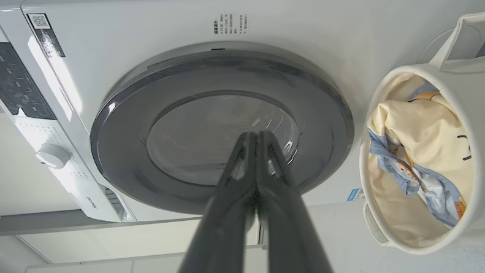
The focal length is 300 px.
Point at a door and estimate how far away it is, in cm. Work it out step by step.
Pixel: (124, 122)
Opposite edges: (91, 153), (344, 99)
Apparent size = √((344 - 91)² + (153 - 99)²) = 259 px
True size ≈ 44.8 cm
Distance = focal length · true size / apparent size = 300 · 44.8 / 259 = 51.9 cm
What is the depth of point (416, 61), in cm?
52.2
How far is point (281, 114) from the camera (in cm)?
55.9
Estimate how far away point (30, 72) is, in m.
0.485
